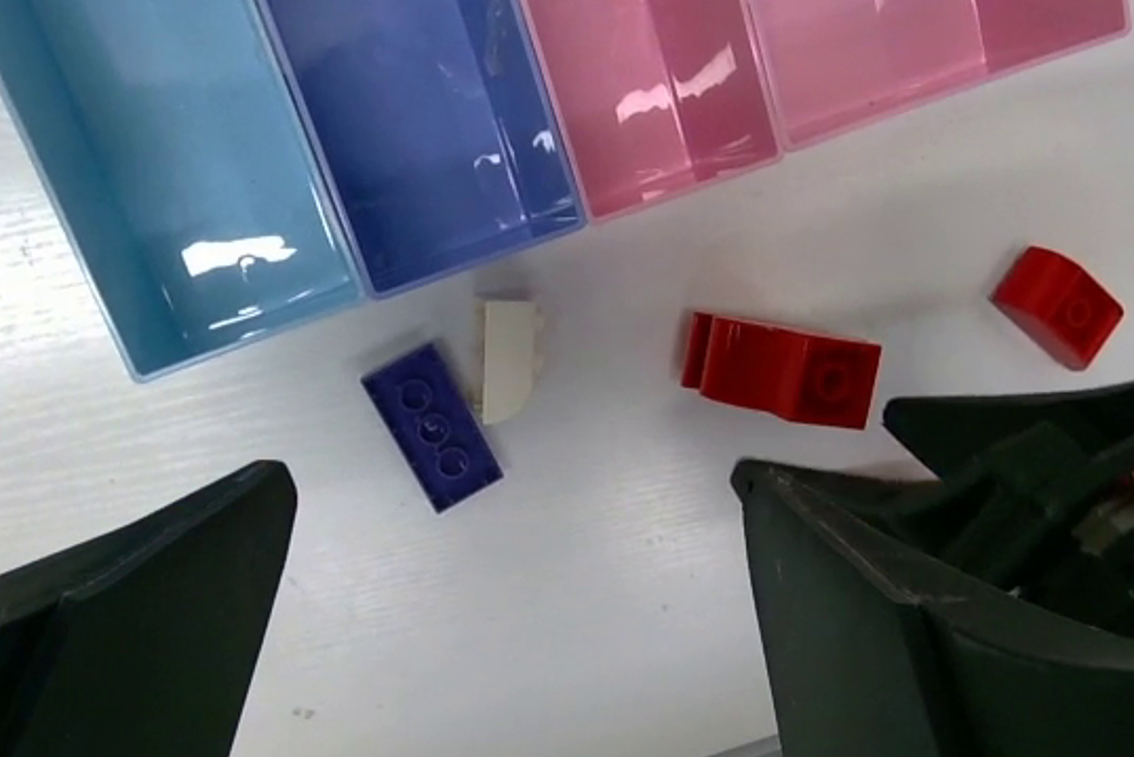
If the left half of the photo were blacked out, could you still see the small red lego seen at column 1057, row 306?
yes
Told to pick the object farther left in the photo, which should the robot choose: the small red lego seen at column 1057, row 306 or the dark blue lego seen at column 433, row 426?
the dark blue lego
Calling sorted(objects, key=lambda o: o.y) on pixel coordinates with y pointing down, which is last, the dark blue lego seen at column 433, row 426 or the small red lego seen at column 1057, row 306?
the dark blue lego
